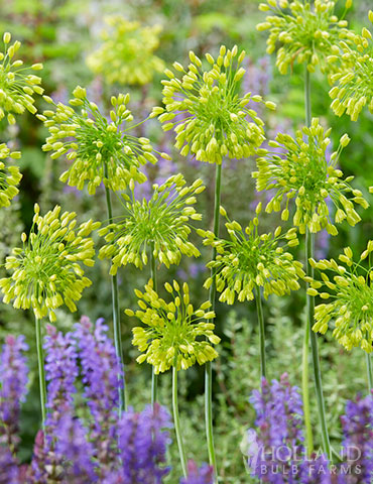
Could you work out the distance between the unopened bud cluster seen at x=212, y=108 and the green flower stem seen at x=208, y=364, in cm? About 12.3 cm.
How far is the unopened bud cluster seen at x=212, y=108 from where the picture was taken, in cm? About 43.6 cm.
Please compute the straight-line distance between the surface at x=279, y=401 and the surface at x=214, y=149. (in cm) About 12.3 cm.
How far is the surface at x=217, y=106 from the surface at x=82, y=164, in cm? About 6.9 cm.
